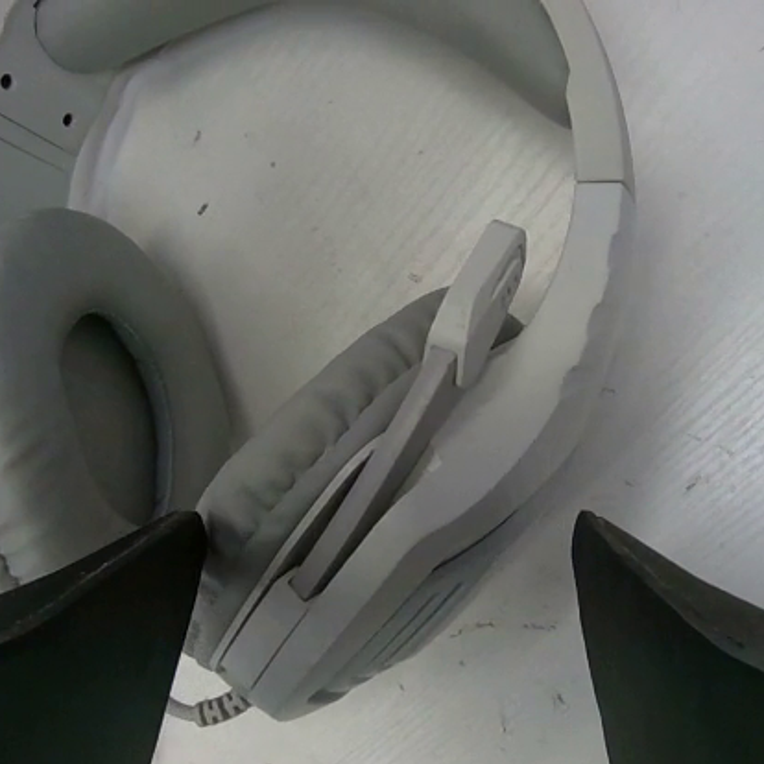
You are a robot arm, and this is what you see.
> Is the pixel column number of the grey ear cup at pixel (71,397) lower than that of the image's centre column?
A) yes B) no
A
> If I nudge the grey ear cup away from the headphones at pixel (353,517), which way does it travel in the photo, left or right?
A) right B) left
B
